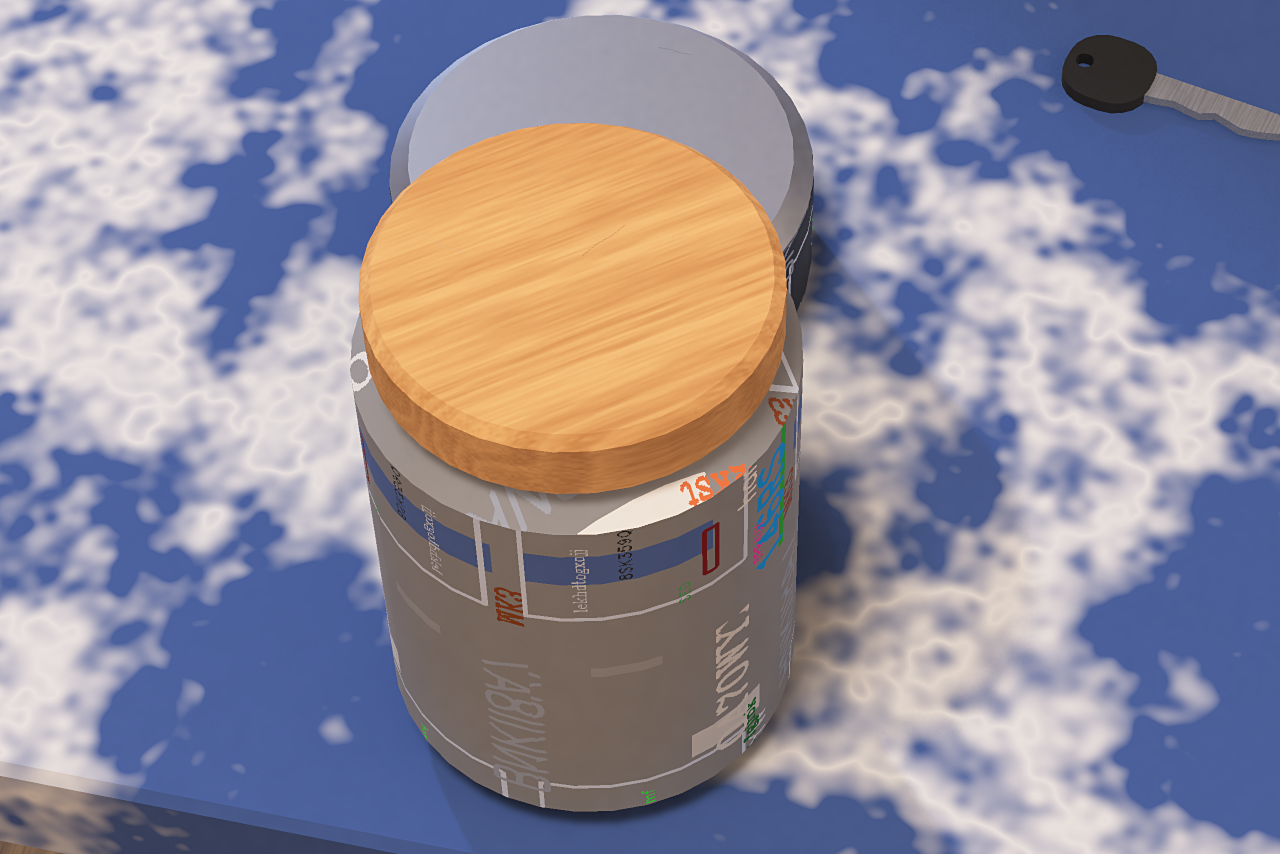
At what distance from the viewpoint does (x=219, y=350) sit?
2.120 ft

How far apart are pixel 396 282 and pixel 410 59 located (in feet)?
0.638

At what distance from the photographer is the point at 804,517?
24.33 inches

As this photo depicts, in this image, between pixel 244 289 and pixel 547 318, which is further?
pixel 244 289

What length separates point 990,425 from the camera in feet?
2.069

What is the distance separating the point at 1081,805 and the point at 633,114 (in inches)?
6.54

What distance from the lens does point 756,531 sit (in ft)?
1.730

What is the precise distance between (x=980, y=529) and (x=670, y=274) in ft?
0.428

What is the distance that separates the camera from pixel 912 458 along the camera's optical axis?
24.65 inches

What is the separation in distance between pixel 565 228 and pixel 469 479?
0.147 feet

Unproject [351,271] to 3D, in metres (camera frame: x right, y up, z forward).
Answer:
(-0.060, 0.032, 0.658)

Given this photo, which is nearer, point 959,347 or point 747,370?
point 747,370

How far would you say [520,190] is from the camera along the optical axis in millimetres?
521

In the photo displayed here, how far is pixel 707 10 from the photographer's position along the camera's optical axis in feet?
2.304

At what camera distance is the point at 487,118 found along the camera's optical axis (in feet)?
2.087

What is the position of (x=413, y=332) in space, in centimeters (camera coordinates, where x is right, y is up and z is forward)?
(-3.6, 1.5, 50.3)

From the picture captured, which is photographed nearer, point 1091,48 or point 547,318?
point 547,318
